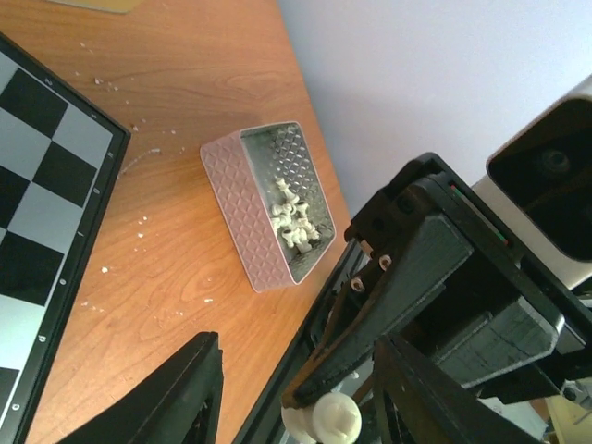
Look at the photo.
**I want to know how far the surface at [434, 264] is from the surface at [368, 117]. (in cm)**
~67.8 centimetres

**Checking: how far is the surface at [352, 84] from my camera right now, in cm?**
~73.6 centimetres

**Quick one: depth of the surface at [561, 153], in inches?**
~3.7 inches

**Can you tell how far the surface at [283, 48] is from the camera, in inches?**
~25.4 inches

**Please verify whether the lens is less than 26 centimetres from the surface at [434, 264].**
Yes

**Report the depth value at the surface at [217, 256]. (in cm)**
~35.6 centimetres

